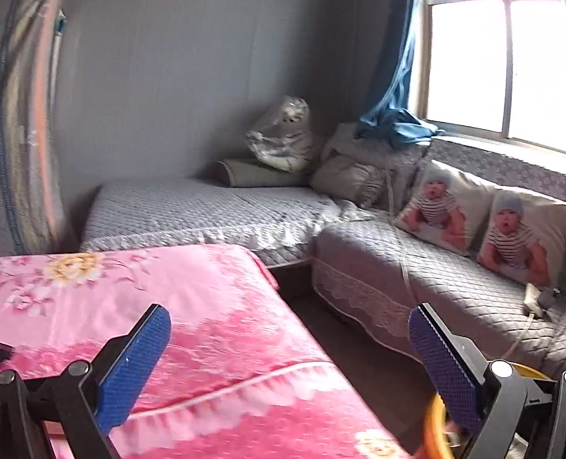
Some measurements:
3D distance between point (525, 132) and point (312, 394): 193 centimetres
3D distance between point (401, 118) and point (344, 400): 175 centimetres
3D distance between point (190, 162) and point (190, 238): 103 centimetres
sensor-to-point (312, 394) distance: 29 centimetres
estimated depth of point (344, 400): 29 centimetres
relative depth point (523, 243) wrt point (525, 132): -44 centimetres
